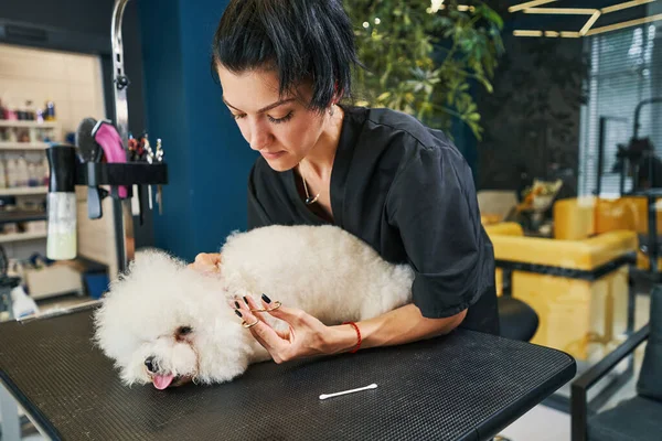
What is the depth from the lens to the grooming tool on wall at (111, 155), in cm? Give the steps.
Edges: (97, 122), (128, 195)
True size parallel to the image plane ≈ 19.0 cm
Size in pixels = sqrt((128 - 97)^2 + (195 - 122)^2) = 79 px
Focal length ≈ 470 px
Distance = focal length * true size / size in pixels = 470 * 19.0 / 79 = 113.0 cm
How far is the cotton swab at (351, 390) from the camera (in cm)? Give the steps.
Edges: (318, 398), (378, 385)
True size parallel to the image plane ≈ 9.5 cm
Size in pixels = sqrt((378 - 318)^2 + (398 - 385)^2) = 61 px
Distance = focal length * true size / size in pixels = 470 * 9.5 / 61 = 73.2 cm
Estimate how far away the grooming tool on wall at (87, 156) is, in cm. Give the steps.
Edges: (84, 118), (98, 219)
True size parallel to the image plane ≈ 24.3 cm
Size in pixels = sqrt((98 - 84)^2 + (219 - 118)^2) = 102 px
Distance = focal length * true size / size in pixels = 470 * 24.3 / 102 = 112.0 cm
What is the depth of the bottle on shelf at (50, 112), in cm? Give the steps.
Edges: (48, 100), (49, 121)
True size parallel to the image plane ≈ 16.2 cm
Size in pixels = sqrt((49 - 48)^2 + (121 - 100)^2) = 21 px
Distance = focal length * true size / size in pixels = 470 * 16.2 / 21 = 362.6 cm
